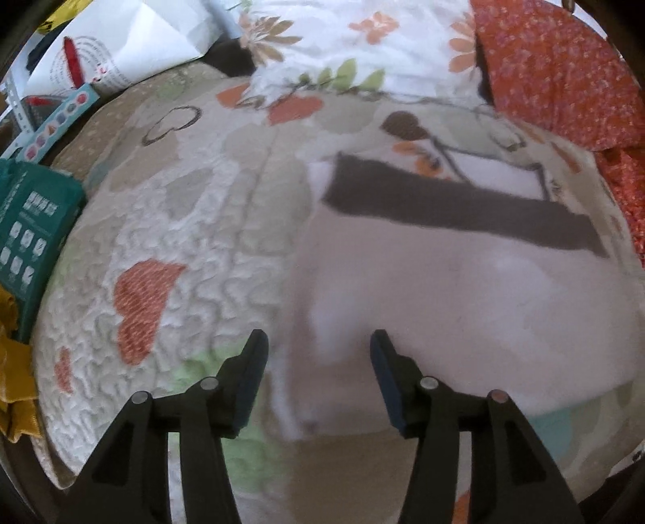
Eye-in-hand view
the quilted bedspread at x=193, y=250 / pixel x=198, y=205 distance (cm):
5.5
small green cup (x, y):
Not visible.
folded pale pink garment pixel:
x=463, y=302
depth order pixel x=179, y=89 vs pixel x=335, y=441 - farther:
pixel x=179, y=89
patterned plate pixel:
Patterned plate not found.
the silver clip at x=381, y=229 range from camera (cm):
No silver clip in view.
